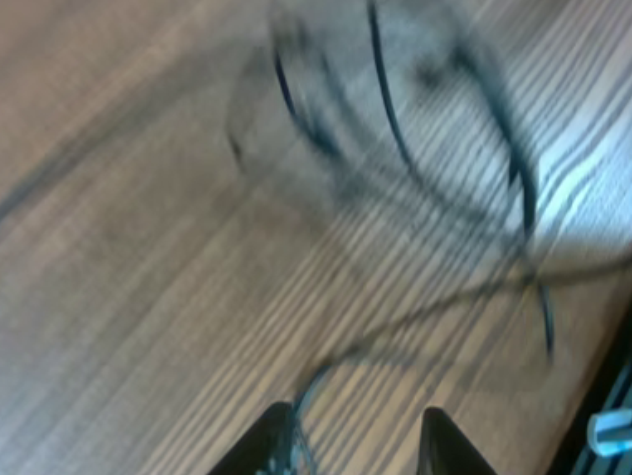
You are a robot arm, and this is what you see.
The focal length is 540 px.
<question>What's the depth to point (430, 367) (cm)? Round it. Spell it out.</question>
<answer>Thirty-three centimetres.</answer>
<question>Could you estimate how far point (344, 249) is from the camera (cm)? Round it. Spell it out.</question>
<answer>Thirty-two centimetres.</answer>
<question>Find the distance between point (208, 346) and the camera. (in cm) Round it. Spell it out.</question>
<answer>Thirty centimetres.</answer>
